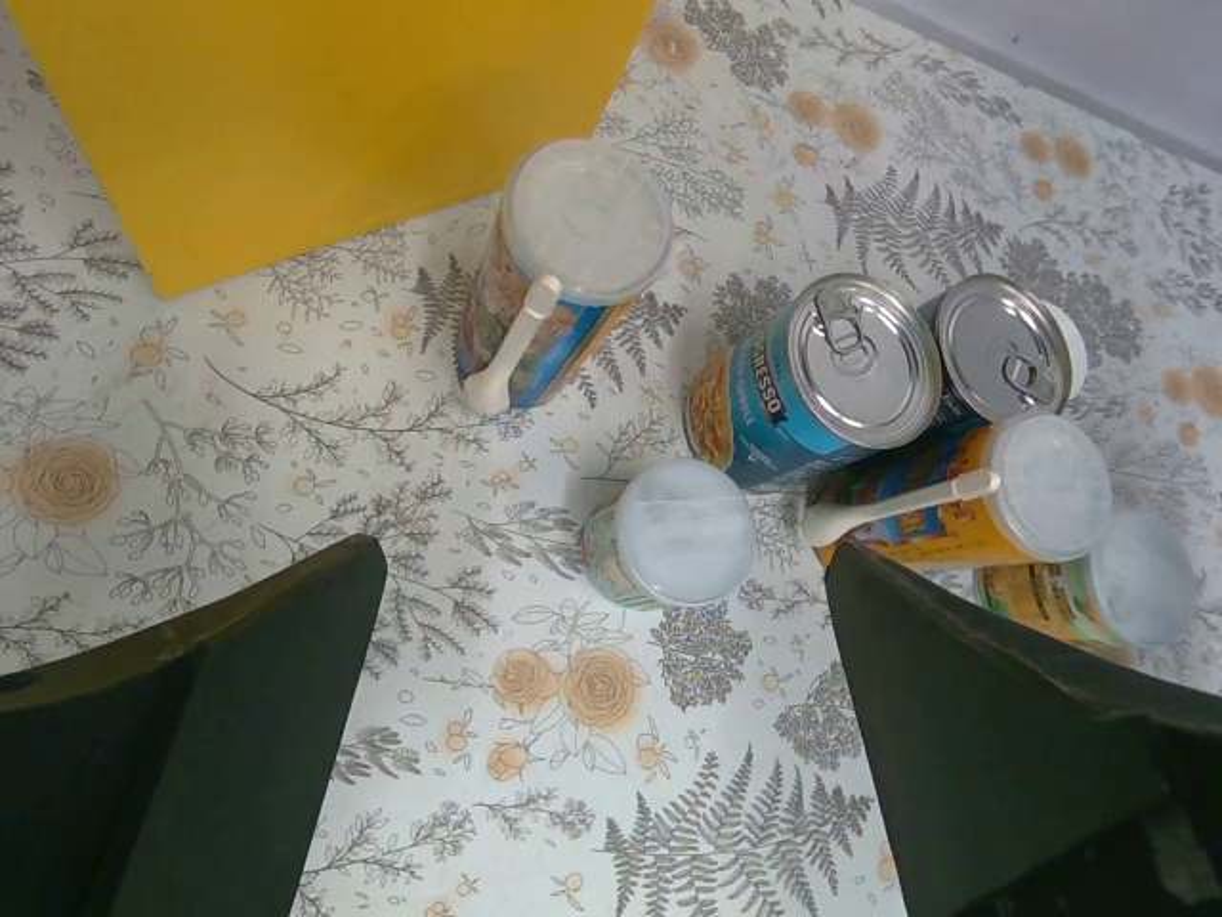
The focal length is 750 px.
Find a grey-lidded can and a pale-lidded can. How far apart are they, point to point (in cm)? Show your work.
Grey-lidded can: at (1003, 344), depth ≈ 37.7 cm
Pale-lidded can: at (583, 218), depth ≈ 27.3 cm
Offset across the image ≈ 21.2 cm
Depth offset = 37.7 − 27.3 = 10.4 cm
Distance = √(offset across the image² + depth offset²) = √(21.2² + 10.4²) = 23.6 cm
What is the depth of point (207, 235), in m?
0.320
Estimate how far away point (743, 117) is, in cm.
49.7
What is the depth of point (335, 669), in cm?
12.9
